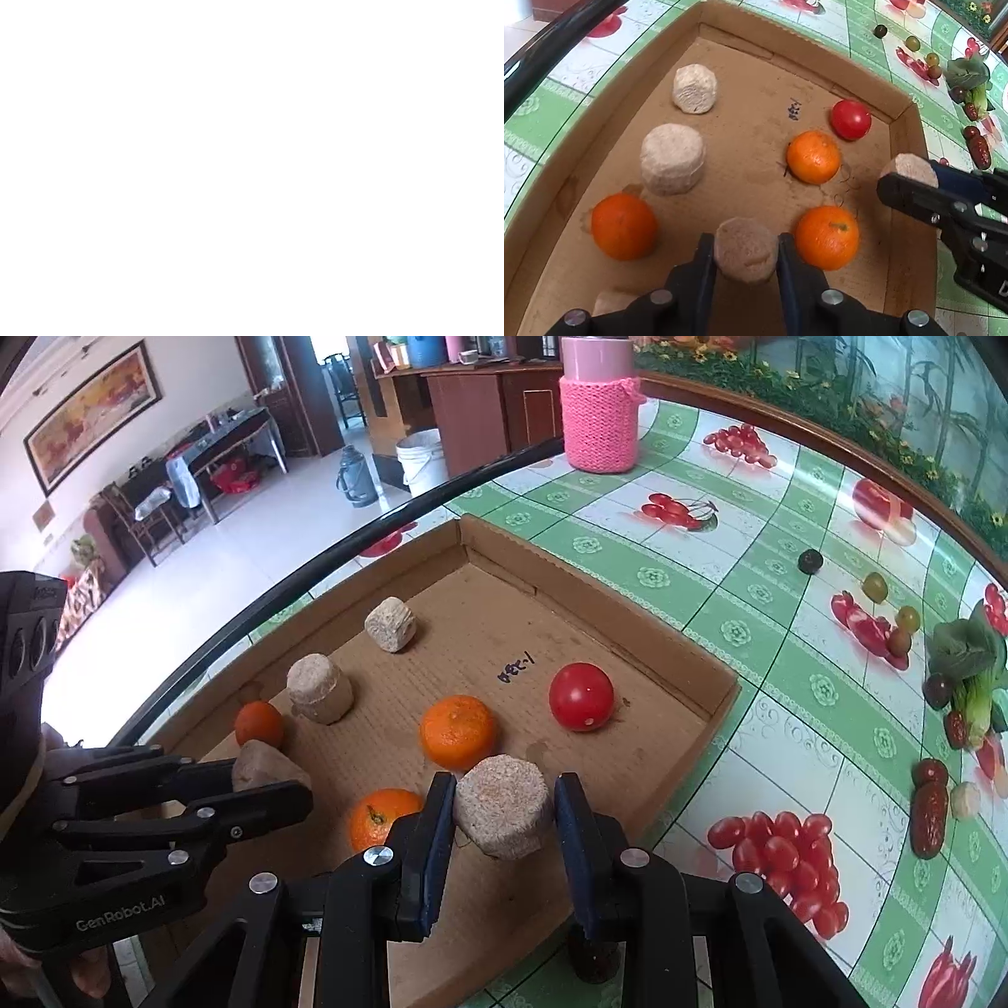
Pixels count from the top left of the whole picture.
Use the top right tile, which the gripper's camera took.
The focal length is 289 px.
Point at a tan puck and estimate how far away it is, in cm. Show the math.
Position in the image: (744, 256)
Edge pixels: (714, 246), (777, 254)
Apparent span = √((777 − 714)² + (254 − 246)²) = 64 px
Real span ≈ 2.3 cm
Distance = focal length × real span ÷ apparent span = 289 × 2.3 ÷ 64 = 10.4 cm
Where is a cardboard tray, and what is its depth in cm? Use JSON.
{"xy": [909, 258], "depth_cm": 15.6}
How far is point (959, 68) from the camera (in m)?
0.354
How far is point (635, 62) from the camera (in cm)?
15.2
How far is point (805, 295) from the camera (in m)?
0.081
